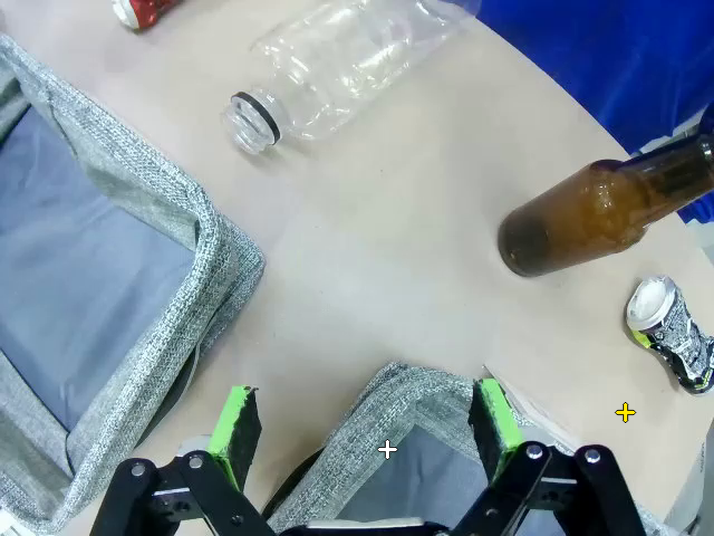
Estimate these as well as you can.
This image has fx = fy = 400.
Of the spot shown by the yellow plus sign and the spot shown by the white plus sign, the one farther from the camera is the spot shown by the yellow plus sign.
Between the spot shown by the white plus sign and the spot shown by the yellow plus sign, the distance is 9.0 inches.
